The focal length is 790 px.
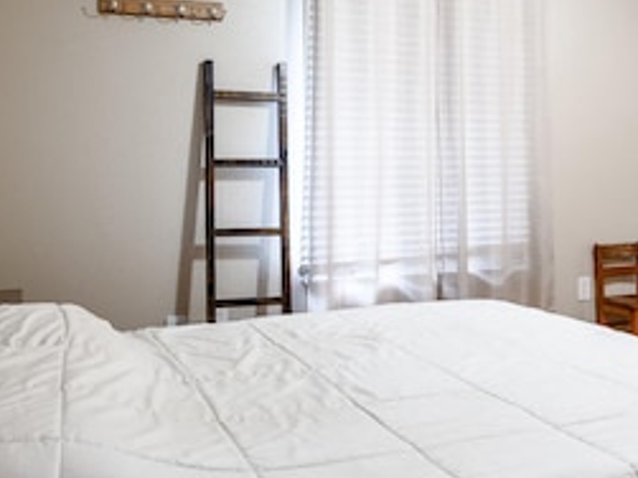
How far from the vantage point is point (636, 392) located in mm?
1751

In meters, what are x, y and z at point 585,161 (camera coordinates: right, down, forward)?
(1.46, -0.43, 4.26)

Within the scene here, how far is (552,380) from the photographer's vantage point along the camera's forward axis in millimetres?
1863

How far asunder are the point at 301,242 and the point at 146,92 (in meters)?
0.95

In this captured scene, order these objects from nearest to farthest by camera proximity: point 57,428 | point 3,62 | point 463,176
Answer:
point 57,428, point 3,62, point 463,176

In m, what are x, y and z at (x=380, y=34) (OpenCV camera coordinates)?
(0.29, -0.96, 3.61)

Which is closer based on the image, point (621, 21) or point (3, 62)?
point (3, 62)

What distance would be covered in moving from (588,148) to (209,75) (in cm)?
214

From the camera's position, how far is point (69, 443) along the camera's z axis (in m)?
1.23

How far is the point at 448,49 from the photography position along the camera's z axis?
3739 millimetres

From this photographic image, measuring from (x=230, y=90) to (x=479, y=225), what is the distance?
54.9 inches

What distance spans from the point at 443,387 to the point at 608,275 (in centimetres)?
275

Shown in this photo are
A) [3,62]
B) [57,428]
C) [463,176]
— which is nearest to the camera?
[57,428]

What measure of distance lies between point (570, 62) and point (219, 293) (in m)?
2.25

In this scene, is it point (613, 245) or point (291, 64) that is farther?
point (613, 245)

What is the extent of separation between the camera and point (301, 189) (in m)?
3.62

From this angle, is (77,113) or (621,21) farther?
(621,21)

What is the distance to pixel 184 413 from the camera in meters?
1.60

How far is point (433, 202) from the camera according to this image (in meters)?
3.78

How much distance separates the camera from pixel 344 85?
3.58 metres

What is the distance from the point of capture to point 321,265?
3.57 meters

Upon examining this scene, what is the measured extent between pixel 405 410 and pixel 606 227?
3046 mm

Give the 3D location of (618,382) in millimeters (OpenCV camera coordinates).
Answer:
(693, 325, 1836)
